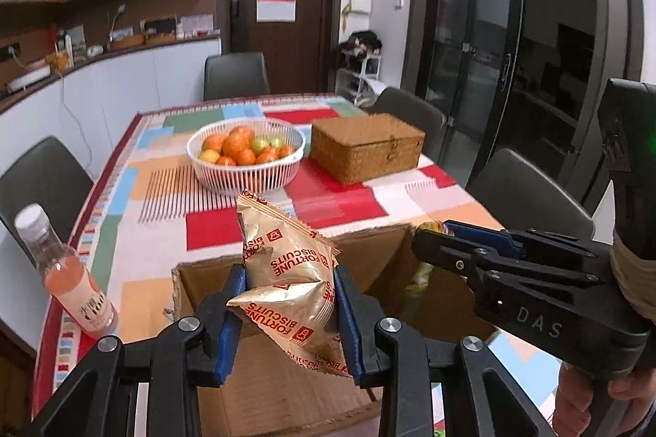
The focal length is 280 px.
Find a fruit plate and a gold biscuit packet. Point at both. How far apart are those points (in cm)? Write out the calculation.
Fruit plate: pixel (260, 178), depth ~ 52.2 cm
Gold biscuit packet: pixel (288, 300), depth ~ 9.6 cm
Gap in the image plane ~ 9.5 cm
Depth gap = 52.2 - 9.6 = 42.6 cm
Straight-line distance = sqrt(gap in the image plane**2 + depth gap**2) = sqrt(9.5**2 + 42.6**2) = 43.6 cm
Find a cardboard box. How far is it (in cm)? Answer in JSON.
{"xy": [270, 402], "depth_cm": 24.3}
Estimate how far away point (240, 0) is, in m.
1.818
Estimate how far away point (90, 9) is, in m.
1.316
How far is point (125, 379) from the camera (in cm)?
6.0
